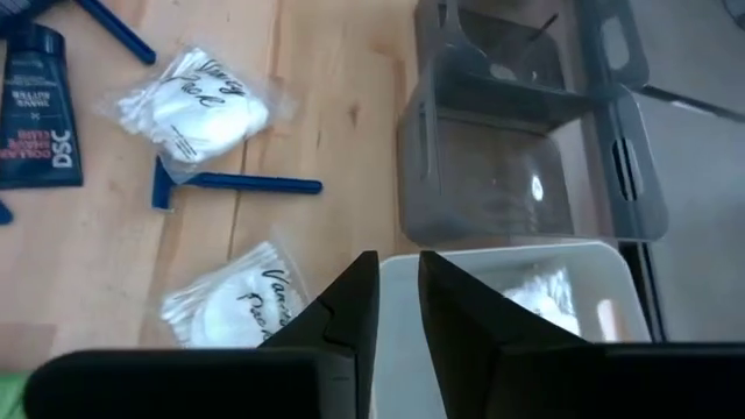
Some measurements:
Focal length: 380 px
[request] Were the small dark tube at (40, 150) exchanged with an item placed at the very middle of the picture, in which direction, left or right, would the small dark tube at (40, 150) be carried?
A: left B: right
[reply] B
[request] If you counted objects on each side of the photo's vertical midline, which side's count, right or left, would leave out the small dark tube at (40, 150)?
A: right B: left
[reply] A
